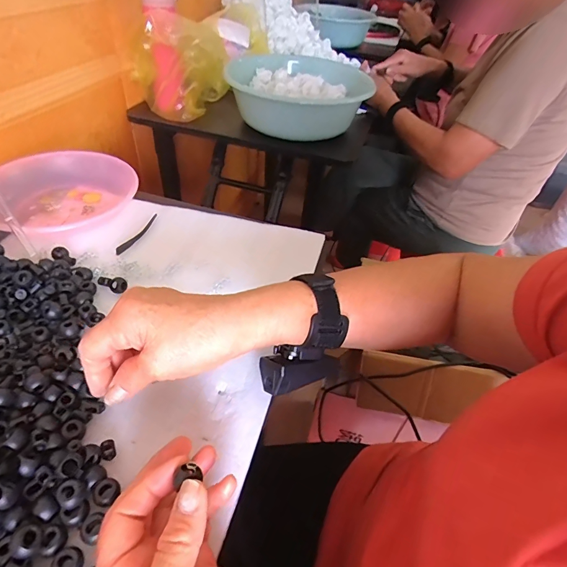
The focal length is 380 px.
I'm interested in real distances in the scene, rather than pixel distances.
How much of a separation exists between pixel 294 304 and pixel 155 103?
696mm

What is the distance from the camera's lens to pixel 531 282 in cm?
27.7

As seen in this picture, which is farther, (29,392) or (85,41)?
(85,41)

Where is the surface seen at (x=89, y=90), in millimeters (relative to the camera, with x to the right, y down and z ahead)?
(-381, -378, 739)

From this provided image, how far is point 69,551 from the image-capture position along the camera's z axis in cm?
23.9

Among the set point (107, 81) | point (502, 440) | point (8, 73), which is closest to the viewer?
point (502, 440)

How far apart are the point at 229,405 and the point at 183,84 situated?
2.096ft

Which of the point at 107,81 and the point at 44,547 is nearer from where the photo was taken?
the point at 44,547

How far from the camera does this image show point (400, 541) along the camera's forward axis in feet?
0.881

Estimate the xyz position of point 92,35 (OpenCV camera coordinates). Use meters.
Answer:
(-0.344, -0.446, 0.680)

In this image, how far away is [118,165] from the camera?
55.1 cm

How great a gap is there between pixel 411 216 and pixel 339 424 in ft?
1.834

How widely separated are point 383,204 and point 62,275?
0.866m

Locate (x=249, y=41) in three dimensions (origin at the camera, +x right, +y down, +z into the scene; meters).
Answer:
(-0.083, -0.584, 0.912)

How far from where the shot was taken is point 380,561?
285 mm

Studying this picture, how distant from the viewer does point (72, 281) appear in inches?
15.61

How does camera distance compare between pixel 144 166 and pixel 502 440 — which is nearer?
pixel 502 440

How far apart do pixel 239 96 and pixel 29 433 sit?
639mm

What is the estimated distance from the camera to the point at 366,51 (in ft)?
4.875

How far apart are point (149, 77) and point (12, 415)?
2.227ft

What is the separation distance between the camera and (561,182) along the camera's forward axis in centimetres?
226.6

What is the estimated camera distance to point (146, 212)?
1.681 feet

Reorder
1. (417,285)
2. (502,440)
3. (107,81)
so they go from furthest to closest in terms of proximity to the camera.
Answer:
(107,81) > (417,285) > (502,440)
